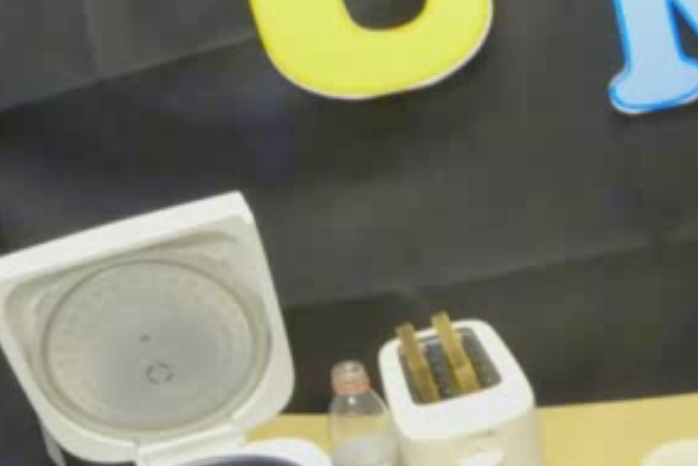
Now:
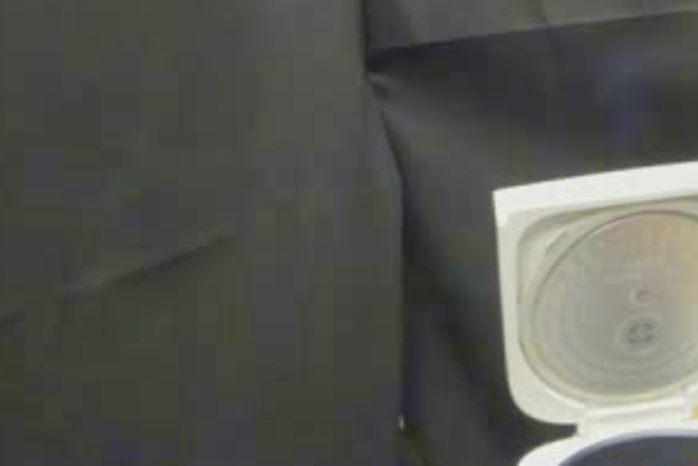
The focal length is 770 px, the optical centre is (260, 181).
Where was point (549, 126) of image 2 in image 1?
[123, 173]
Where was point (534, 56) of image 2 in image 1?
[94, 108]
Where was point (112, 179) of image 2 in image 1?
out of view
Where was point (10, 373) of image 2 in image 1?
out of view
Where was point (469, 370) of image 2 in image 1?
hidden
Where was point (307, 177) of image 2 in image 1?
out of view
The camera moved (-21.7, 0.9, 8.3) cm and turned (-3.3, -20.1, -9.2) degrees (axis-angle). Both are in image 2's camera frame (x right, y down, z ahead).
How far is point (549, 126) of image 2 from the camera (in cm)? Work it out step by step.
In image 1: (123, 173)
Lens distortion: too large to triangulate
Estimated depth ≈ 104.9 cm
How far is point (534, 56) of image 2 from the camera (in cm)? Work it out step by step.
In image 1: (94, 108)
Lens distortion: too large to triangulate
Estimated depth ≈ 104.8 cm
